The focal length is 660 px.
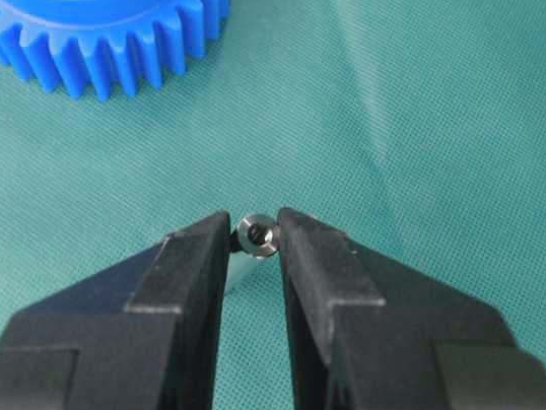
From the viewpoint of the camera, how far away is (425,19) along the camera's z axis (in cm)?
22.8

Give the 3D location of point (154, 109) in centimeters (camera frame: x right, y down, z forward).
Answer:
(-3.8, -3.1, 21.0)

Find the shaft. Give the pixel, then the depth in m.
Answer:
[258, 233], 0.150 m

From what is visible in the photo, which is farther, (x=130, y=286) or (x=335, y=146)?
(x=335, y=146)

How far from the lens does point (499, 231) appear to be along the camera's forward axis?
0.672ft

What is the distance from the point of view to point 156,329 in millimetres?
86

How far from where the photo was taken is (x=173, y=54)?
0.662 ft

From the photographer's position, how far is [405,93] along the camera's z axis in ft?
0.715

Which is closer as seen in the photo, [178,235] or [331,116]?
[178,235]

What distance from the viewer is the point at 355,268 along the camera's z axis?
113mm

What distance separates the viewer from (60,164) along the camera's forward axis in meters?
0.201

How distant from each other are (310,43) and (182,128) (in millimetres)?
53

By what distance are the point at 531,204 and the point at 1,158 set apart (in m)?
0.165

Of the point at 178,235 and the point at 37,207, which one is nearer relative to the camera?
the point at 178,235

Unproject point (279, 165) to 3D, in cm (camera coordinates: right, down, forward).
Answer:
(0.2, -1.2, 20.6)

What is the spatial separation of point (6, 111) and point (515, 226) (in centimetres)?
16.3

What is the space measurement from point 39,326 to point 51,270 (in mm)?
111

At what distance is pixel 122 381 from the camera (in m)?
0.077
